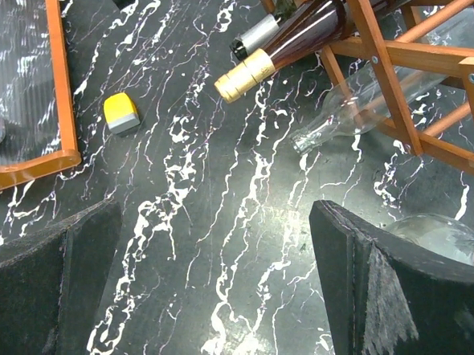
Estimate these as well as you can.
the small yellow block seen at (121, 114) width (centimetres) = 4.6
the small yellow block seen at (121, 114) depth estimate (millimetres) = 505
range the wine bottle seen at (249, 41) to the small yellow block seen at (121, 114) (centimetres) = 20.9
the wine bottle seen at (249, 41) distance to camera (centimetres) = 46.2
